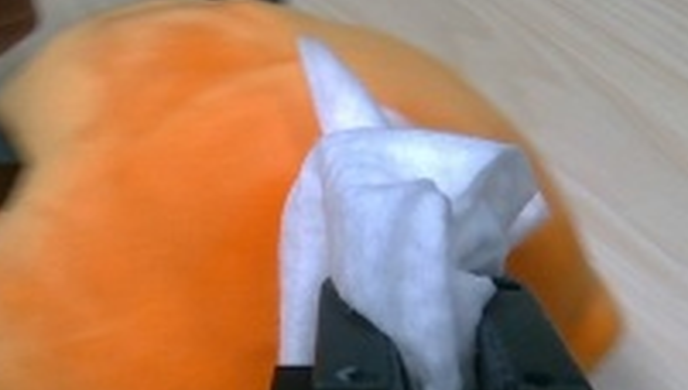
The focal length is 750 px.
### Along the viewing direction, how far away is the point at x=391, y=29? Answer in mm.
304mm

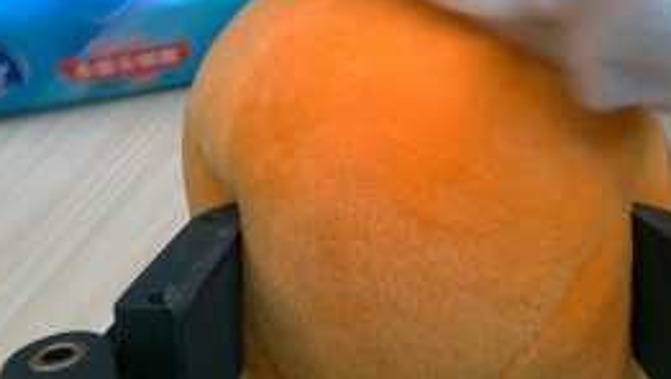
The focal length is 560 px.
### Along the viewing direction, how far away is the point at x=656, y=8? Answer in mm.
70mm

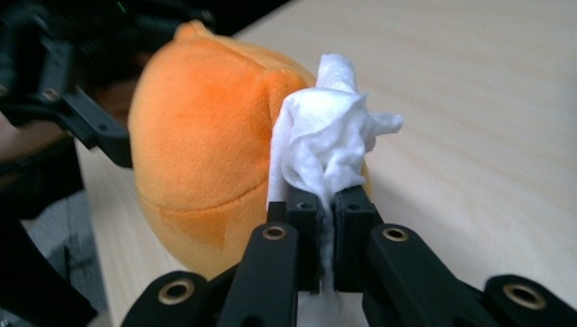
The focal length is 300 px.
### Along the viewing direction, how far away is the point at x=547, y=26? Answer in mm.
301mm

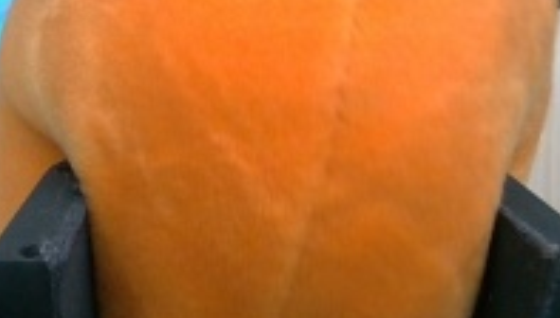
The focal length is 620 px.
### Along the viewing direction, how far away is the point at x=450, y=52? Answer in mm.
75mm

